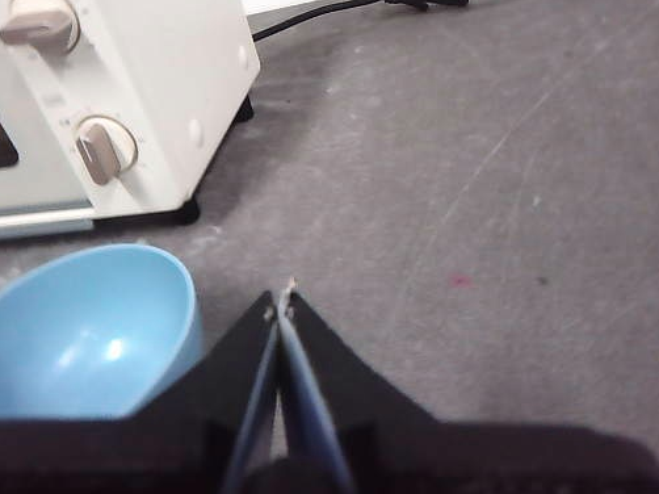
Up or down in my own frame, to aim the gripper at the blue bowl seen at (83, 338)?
down
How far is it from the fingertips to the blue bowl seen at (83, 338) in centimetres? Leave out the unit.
20.8
